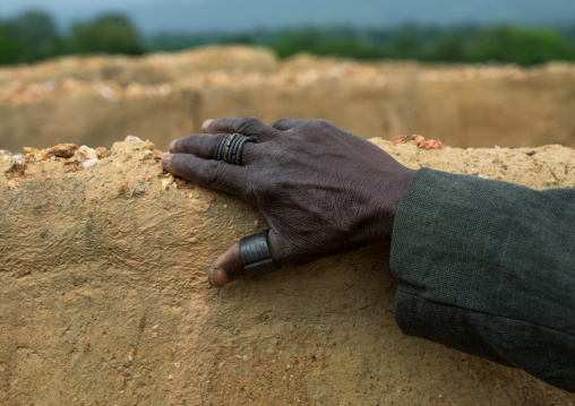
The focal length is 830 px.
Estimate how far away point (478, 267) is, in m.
0.50
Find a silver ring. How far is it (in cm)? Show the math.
Pixel: (257, 255)
Edge pixels: (251, 235), (263, 274)
Size in pixels = √((263 − 251)² + (274 − 235)²) = 41 px
Actual size ≈ 2.7 cm
Depth = focal length × actual size / size in pixels = 830 × 2.7 / 41 = 54.7 cm
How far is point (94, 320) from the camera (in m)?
0.59
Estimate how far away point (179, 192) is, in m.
0.59
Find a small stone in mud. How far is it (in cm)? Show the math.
Pixel: (59, 150)
Edge pixels: (40, 154), (77, 148)
Size in pixels = √((77 − 40)² + (154 − 148)²) = 37 px
Actual size ≈ 2.8 cm
Depth = focal length × actual size / size in pixels = 830 × 2.8 / 37 = 62.8 cm
